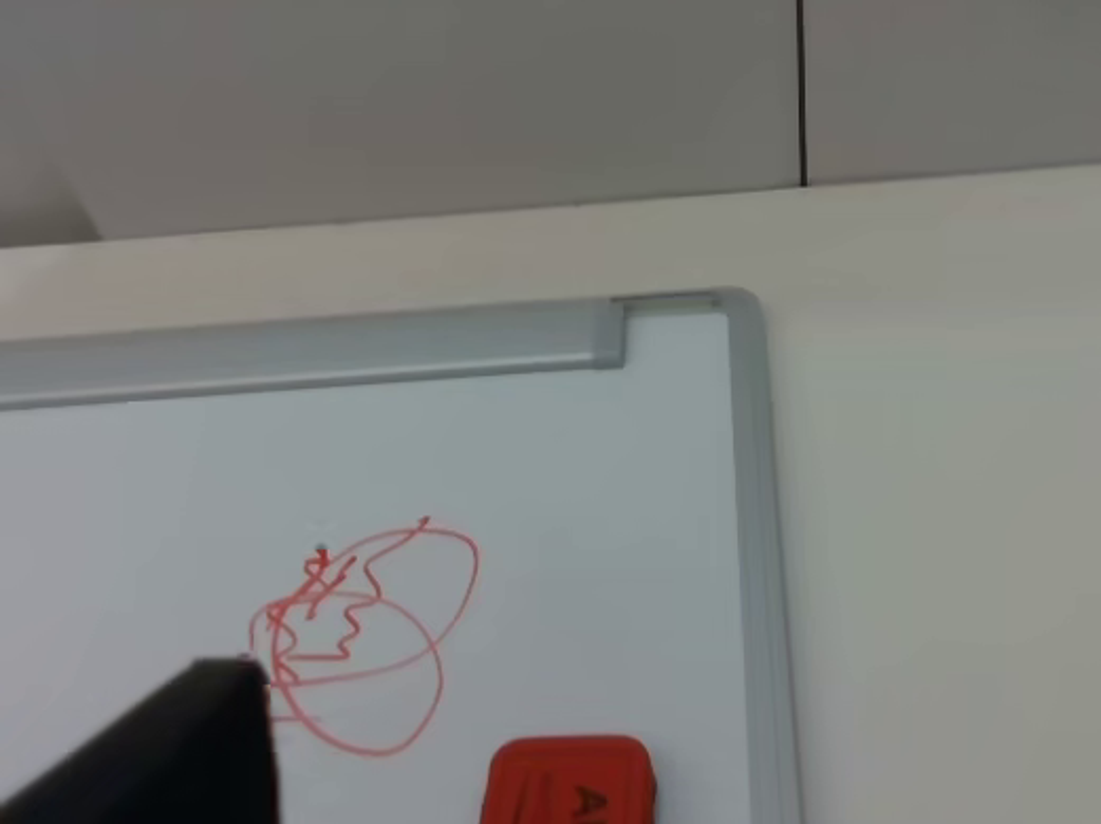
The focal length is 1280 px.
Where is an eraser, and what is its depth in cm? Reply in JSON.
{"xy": [569, 814], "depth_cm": 43.4}
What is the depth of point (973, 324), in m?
0.615
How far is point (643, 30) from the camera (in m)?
0.639
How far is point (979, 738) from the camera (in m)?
0.463
